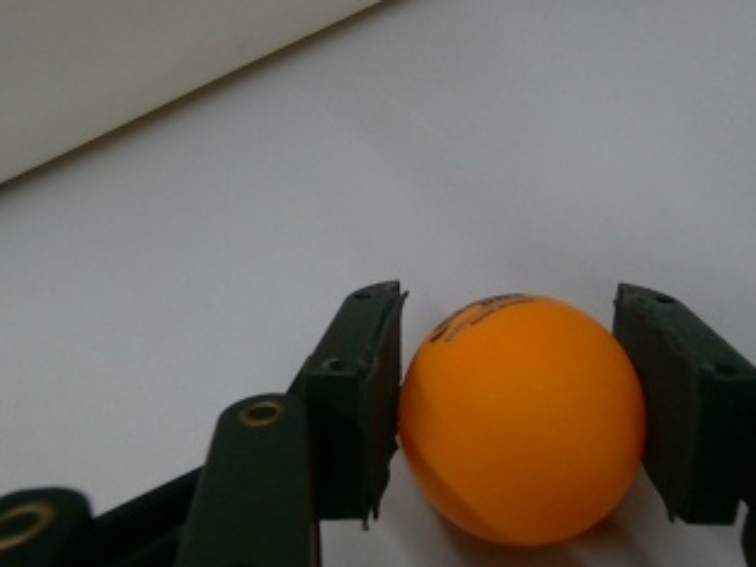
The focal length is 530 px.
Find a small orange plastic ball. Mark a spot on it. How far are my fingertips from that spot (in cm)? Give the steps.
Where the fingertips would meet: at (496, 314), depth ≈ 11.2 cm
Small orange plastic ball: at (524, 415), depth ≈ 7.0 cm
Ahead = object depth - fingertip depth = 7.0 - 11.2 = -4.2 cm
Right of the fingertips ≈ 0.0 cm
Down from the fingertips ≈ 1.1 cm
Straight-line distance = sqrt(ahead^2 + right^2 + down^2) = sqrt((-4.2)^2 + 0.0^2 + 1.1^2) = 4.3 cm
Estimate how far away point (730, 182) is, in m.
0.142
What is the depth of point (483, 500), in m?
0.071
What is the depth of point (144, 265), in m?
0.140
